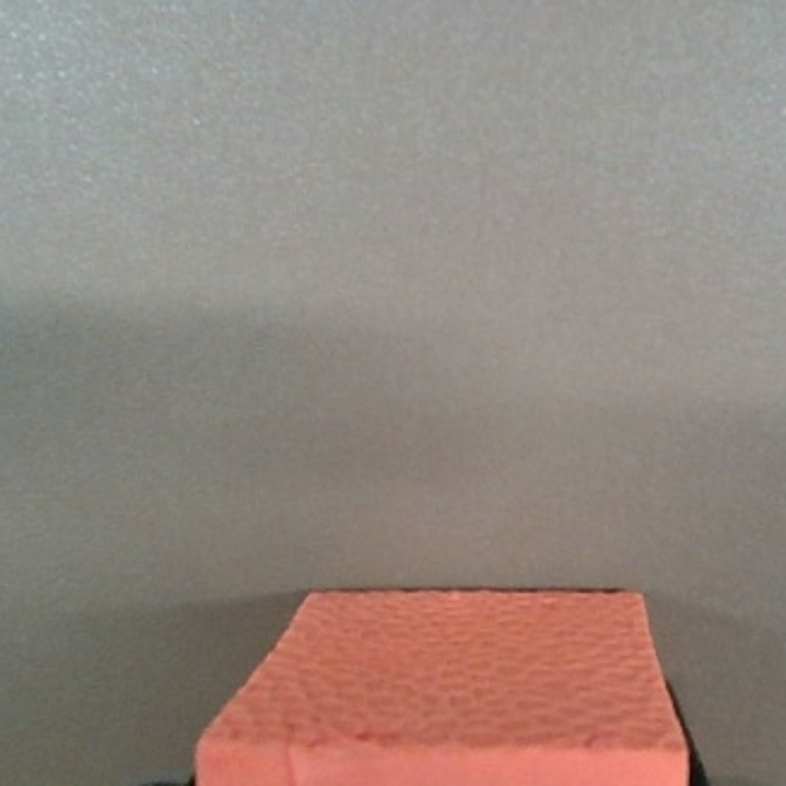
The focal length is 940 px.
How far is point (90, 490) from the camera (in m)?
0.164
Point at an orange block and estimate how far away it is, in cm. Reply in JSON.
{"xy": [447, 777], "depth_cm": 10.9}
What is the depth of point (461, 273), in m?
0.157
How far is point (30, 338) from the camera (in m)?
0.159
